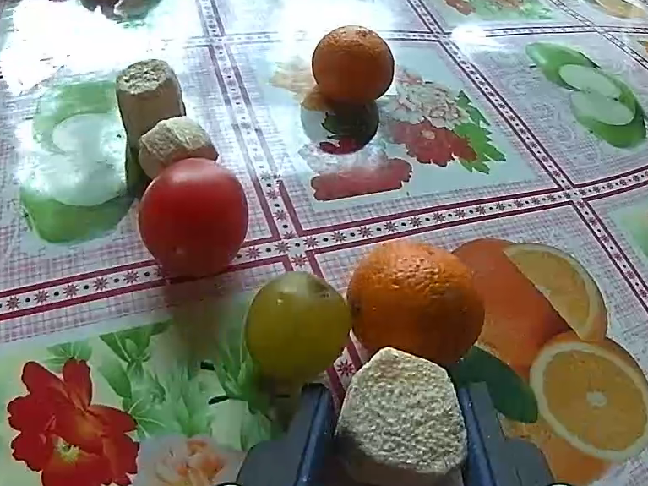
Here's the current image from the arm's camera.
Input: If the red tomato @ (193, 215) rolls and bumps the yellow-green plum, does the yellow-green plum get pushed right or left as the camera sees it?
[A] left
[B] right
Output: B
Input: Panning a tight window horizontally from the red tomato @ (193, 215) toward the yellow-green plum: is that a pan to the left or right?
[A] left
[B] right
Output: B
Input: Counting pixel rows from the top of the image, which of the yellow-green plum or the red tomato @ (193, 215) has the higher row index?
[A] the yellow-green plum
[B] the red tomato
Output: A
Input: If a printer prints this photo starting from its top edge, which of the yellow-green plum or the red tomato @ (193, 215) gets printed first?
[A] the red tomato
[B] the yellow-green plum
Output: A
